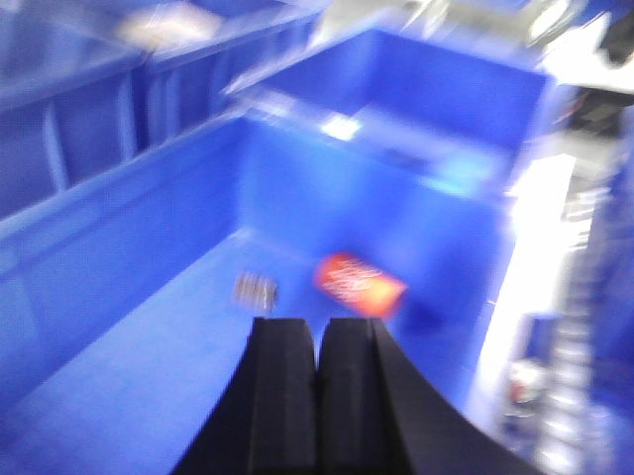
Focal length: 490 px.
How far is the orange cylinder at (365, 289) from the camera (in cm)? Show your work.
True size ~ 10.2 cm
Opposite edges: (318, 266), (397, 305)
Size in the image = sqrt((397 - 318)**2 + (305 - 266)**2) = 88 px
Distance = focal length * true size / size in the image = 490 * 10.2 / 88 = 56.8 cm
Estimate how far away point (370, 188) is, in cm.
50.8
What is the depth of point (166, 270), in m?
0.501
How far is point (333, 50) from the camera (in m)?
0.782
